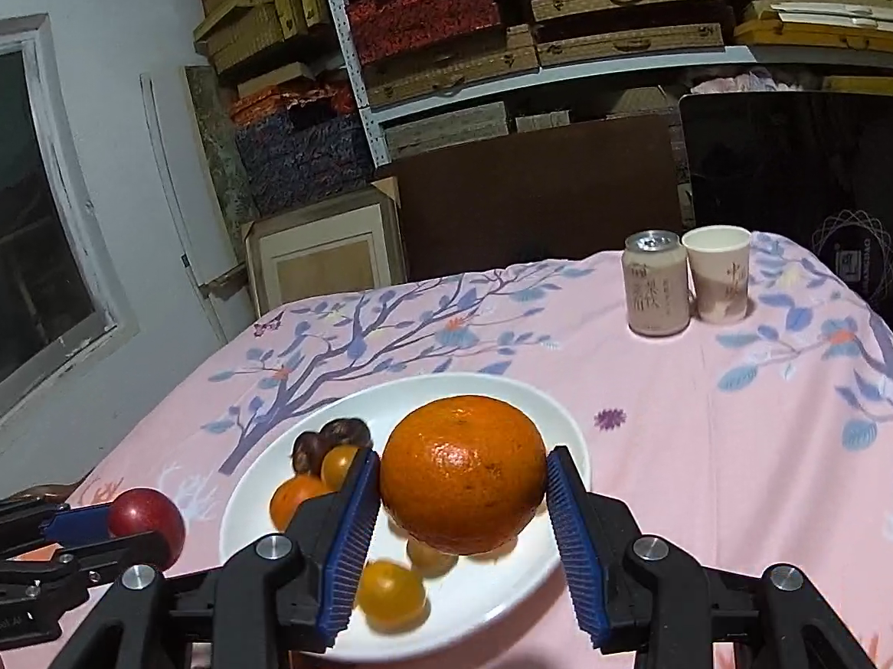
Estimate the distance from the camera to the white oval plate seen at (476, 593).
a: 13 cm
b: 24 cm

b

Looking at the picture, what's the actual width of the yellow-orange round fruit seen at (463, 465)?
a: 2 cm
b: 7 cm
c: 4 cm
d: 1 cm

c

